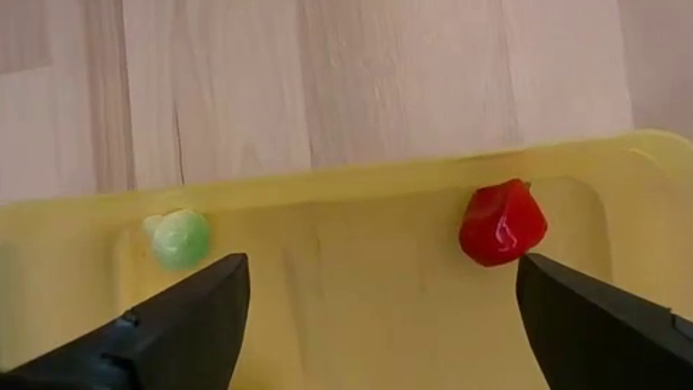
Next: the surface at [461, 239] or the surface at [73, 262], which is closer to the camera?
surface at [461, 239]
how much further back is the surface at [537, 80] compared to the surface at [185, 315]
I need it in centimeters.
13.8
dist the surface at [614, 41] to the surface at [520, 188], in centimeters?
8.2
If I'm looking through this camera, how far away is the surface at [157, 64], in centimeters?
25.0
